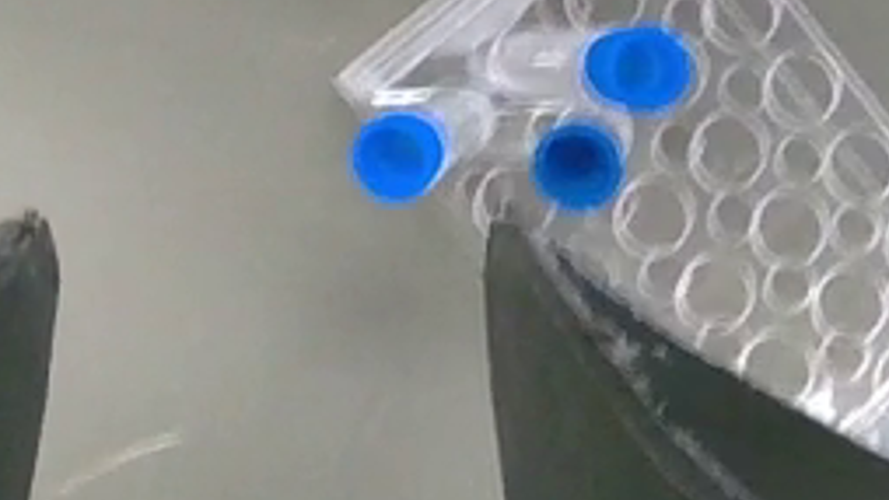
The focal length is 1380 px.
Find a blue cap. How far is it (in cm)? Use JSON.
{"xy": [635, 64], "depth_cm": 20.6}
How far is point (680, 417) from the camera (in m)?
0.092
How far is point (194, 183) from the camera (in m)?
0.281
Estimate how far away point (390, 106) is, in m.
0.282
